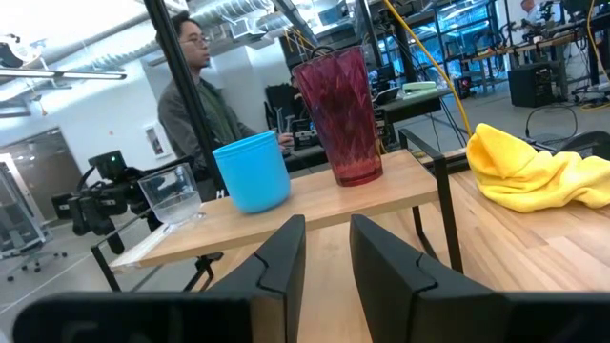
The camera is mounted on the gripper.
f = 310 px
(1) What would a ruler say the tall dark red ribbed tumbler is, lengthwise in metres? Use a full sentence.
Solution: The actual length of the tall dark red ribbed tumbler is close to 0.16 m.
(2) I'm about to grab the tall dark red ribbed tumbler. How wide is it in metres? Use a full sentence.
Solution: Edge to edge, the tall dark red ribbed tumbler spans 0.07 m.
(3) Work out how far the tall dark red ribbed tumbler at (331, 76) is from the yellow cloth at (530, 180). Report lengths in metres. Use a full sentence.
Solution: As the crow flies, the tall dark red ribbed tumbler at (331, 76) to the yellow cloth at (530, 180) is 0.42 m.
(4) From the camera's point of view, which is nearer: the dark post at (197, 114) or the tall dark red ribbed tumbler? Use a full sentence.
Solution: Comparing the dark post at (197, 114) and the tall dark red ribbed tumbler, the smaller distance from the camera belongs to the tall dark red ribbed tumbler.
